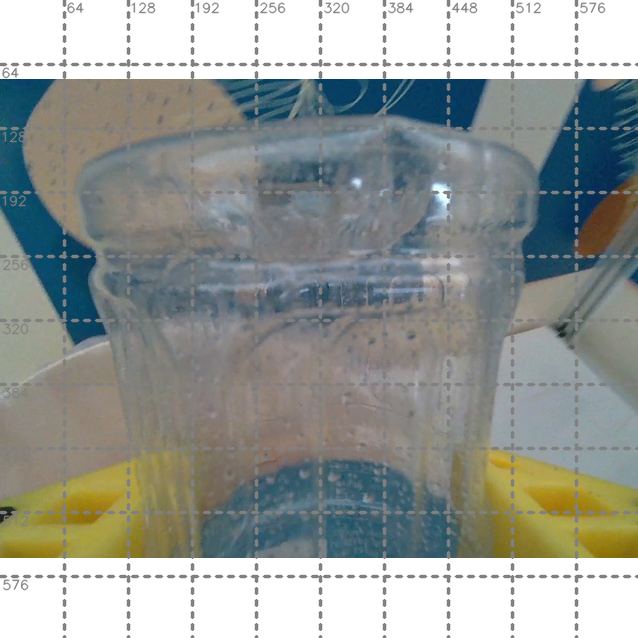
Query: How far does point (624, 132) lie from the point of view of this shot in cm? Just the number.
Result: 47.1
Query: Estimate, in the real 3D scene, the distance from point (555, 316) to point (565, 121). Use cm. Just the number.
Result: 43.3
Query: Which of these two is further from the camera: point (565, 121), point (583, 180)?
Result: point (583, 180)
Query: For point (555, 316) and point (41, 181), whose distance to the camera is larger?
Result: point (555, 316)
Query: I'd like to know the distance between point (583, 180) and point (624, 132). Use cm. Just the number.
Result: 6.2
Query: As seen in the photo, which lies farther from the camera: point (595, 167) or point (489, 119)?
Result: point (595, 167)
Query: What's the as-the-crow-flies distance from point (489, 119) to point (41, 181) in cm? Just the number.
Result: 40.4
